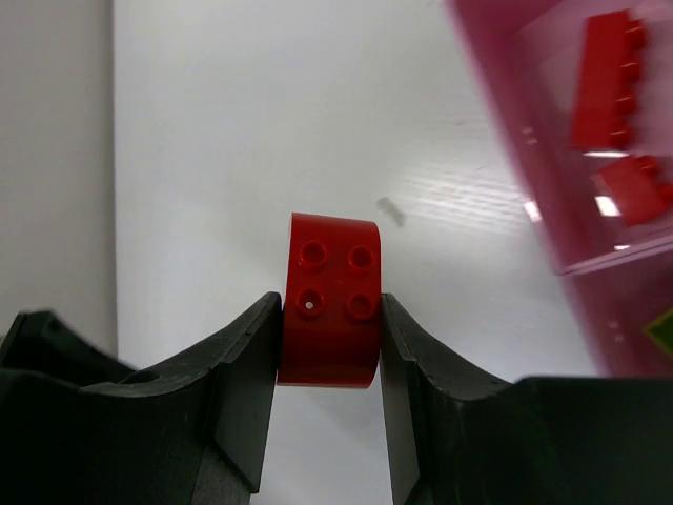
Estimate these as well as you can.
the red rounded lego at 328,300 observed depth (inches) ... 5
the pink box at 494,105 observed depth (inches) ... 8
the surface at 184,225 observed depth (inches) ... 22
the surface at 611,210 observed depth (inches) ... 9
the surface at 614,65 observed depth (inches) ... 8
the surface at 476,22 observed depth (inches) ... 9
